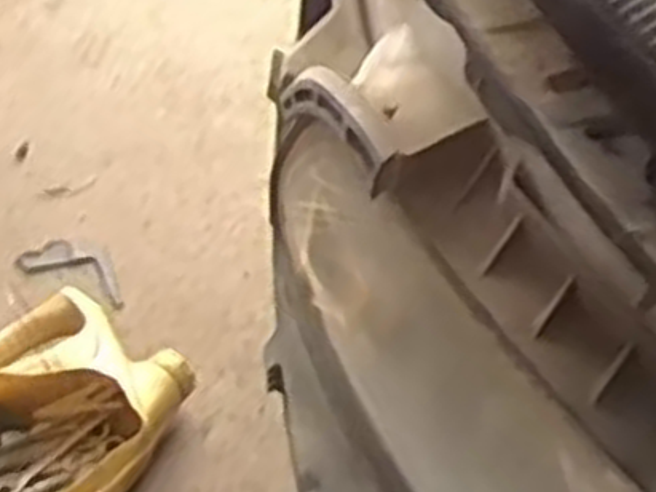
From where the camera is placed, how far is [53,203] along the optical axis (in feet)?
4.683

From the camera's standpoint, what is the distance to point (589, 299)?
12.15 inches

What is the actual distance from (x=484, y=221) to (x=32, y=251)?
1.092 meters

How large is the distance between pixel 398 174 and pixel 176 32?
4.353ft

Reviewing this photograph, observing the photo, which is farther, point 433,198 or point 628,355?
point 433,198

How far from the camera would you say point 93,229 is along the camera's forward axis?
1392 mm

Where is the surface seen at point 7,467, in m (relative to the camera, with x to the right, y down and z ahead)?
(-0.315, 0.217, 1.149)

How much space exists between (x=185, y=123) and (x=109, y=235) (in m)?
0.194

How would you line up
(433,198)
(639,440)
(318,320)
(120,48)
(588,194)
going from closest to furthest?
(588,194), (639,440), (433,198), (318,320), (120,48)

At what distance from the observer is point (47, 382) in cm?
118.2

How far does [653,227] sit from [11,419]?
1035 mm

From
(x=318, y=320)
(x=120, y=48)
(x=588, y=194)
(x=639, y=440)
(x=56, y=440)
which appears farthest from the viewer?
(x=120, y=48)

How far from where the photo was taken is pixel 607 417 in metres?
0.296

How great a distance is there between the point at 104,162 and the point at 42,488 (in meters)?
0.474

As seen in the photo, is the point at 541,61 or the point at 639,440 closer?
the point at 541,61

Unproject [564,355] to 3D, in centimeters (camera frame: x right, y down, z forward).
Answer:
(6.1, 2.8, 30.6)

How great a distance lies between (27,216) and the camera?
4.638 ft

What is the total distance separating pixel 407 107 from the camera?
1.224 feet

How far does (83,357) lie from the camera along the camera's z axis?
3.774ft

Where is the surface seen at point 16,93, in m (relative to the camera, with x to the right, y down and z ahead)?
(-0.416, -0.204, 1.573)

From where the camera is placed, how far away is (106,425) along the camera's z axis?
1.176 metres

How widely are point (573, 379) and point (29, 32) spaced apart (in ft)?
4.836

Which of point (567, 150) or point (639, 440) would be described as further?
point (639, 440)
